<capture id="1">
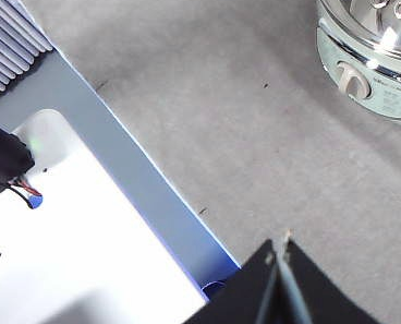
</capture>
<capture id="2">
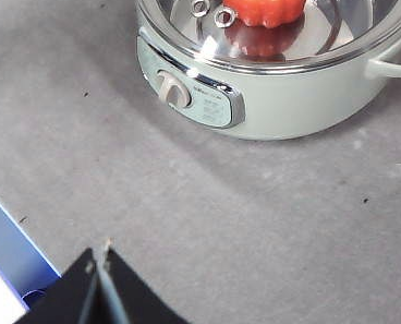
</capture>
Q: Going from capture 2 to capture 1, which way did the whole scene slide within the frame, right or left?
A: right
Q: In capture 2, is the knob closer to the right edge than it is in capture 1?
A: no
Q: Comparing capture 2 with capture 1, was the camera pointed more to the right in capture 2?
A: yes
